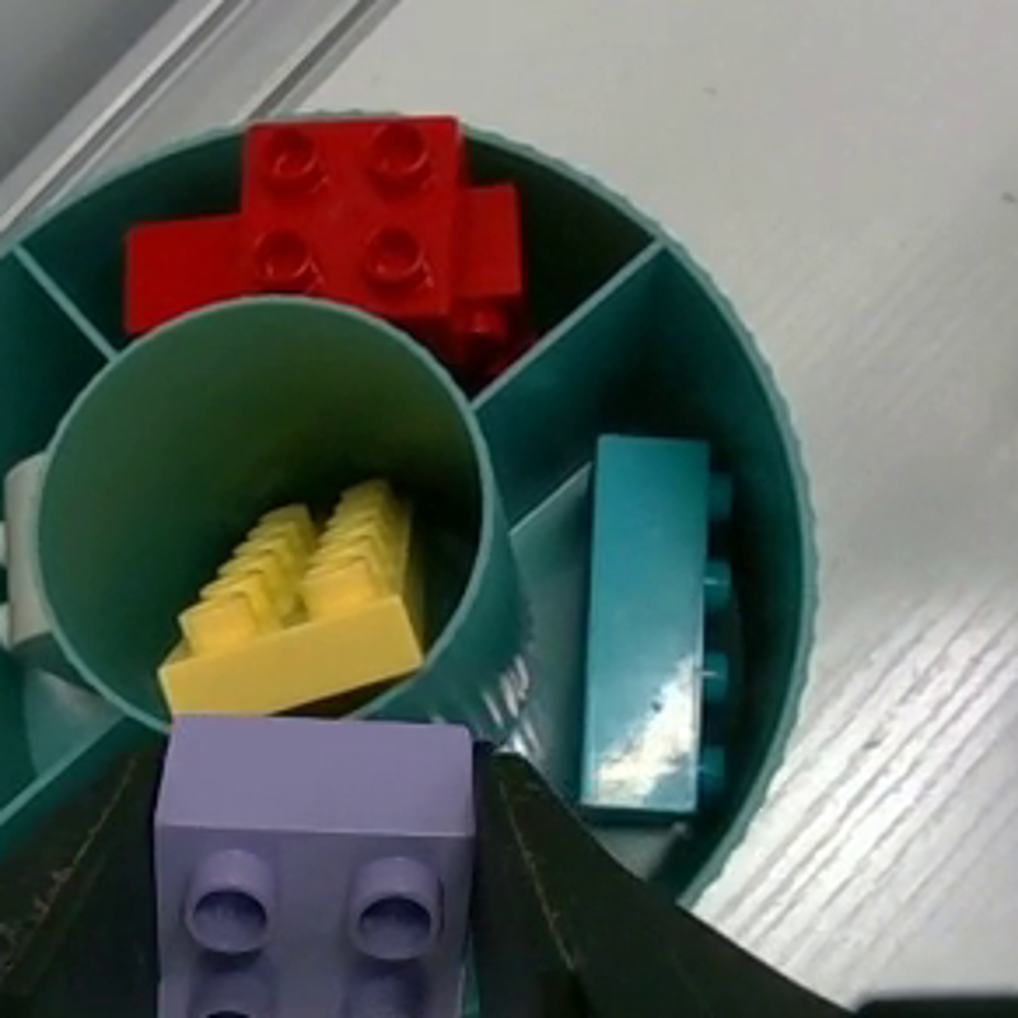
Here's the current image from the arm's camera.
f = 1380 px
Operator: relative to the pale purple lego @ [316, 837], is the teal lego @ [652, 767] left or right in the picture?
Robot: right
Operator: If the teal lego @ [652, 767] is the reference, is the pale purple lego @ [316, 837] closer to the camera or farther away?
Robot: closer
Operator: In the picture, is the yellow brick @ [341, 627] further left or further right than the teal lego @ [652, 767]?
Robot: left
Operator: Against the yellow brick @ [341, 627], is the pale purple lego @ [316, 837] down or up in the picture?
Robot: down
